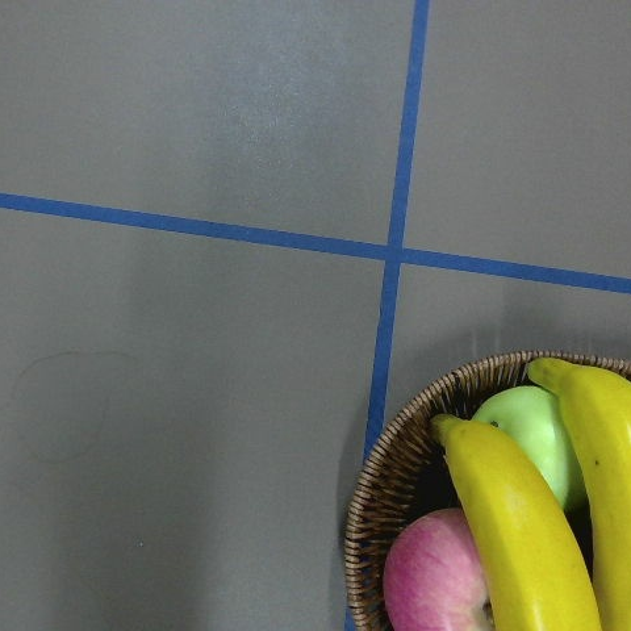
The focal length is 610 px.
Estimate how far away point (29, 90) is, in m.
0.41
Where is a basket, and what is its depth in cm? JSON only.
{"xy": [404, 483], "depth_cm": 36.1}
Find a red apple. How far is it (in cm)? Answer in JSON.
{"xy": [433, 577], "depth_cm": 29.6}
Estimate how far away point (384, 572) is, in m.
0.34
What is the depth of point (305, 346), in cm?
38.9
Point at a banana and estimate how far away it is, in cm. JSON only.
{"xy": [533, 561], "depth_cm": 26.0}
